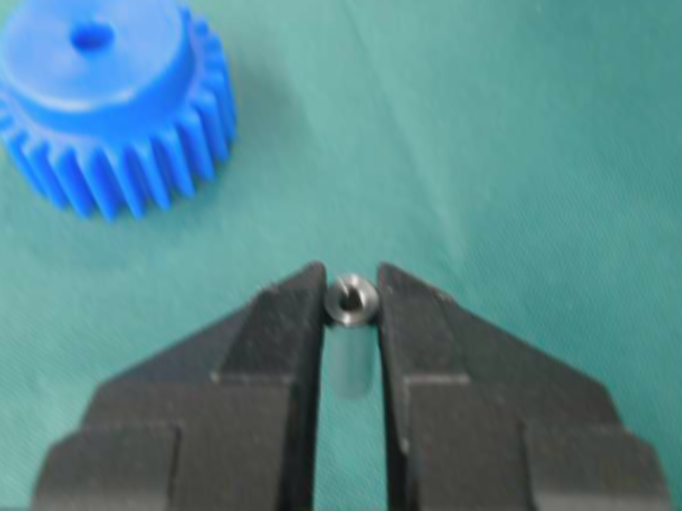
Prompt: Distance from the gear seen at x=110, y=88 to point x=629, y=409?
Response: Approximately 18.3 cm.

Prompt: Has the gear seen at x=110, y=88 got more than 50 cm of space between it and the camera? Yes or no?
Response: no

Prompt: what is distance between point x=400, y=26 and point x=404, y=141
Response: ~5.9 cm

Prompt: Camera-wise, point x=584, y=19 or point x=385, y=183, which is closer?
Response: Point x=385, y=183 is the nearer one.

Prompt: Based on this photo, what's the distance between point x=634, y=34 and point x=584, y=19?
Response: roughly 2.0 cm

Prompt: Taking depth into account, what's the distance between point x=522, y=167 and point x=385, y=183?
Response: 4.9 cm

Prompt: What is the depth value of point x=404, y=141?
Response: About 27.9 cm from the camera.

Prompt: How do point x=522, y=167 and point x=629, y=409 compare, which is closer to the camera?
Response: Point x=629, y=409 is closest.

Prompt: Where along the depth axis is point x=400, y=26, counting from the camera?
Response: 31.0 cm.

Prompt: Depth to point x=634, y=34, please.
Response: Looks like 30.6 cm.

